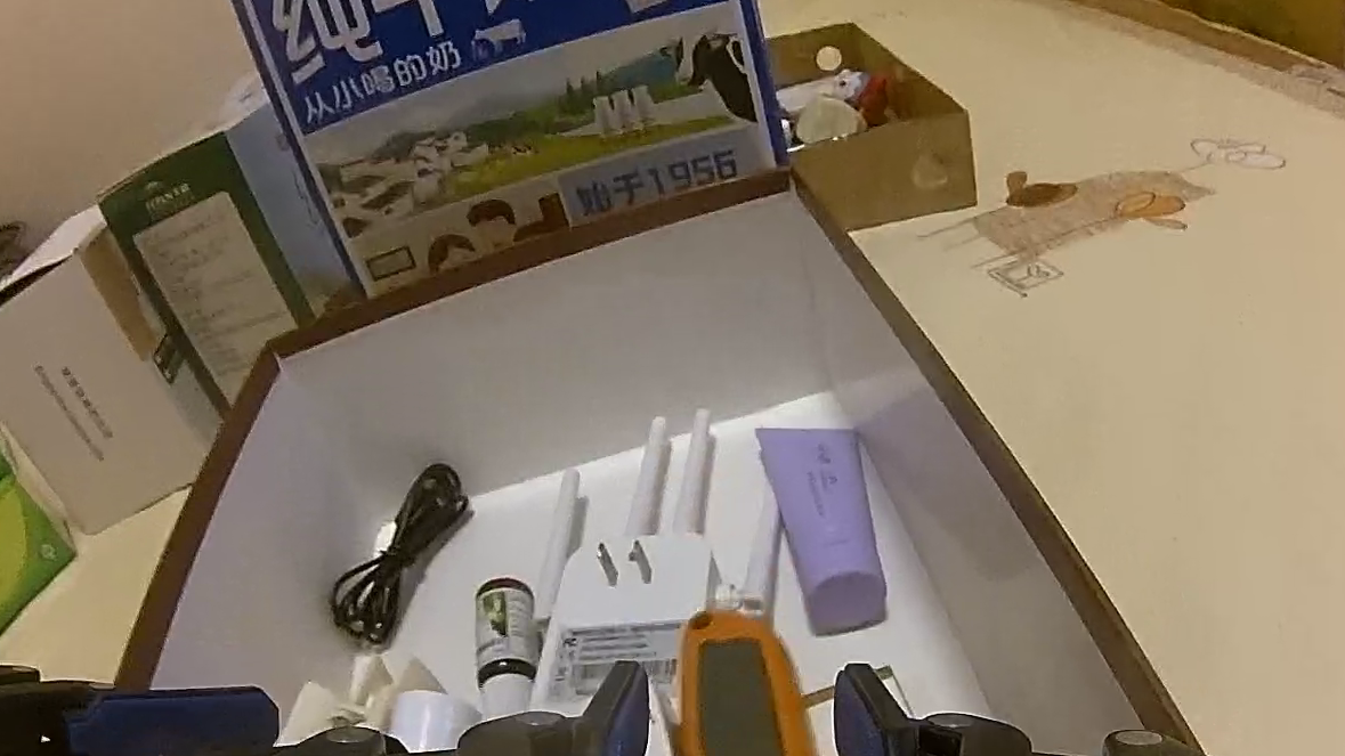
Q: Suppose a robot drags the brown box @ (910,165) a little to the right. Relative to the image, is that toward the centre or away from the centre?
A: toward the centre
B: away from the centre
A: B
Q: If the image were rotated by four quarter turns, would the brown box @ (910,165) sit on the right or left?
A: left
B: right
A: B
